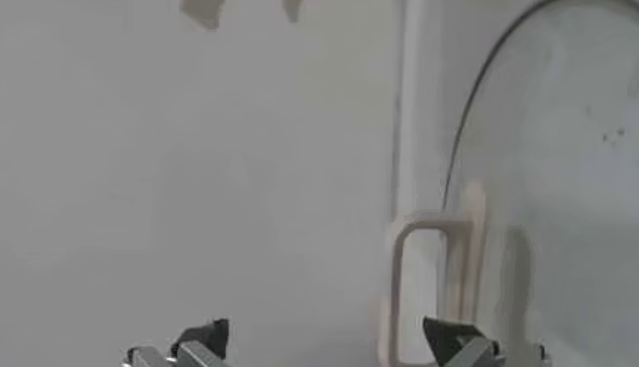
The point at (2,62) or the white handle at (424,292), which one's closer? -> the white handle at (424,292)
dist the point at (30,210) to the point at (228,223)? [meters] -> around 0.272 m
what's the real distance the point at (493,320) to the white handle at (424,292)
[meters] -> around 0.177 m
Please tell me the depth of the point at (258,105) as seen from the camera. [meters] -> around 0.641 m
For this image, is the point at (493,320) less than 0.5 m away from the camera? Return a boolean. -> true
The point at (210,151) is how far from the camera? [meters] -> around 0.645 m
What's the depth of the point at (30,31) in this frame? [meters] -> around 0.623 m
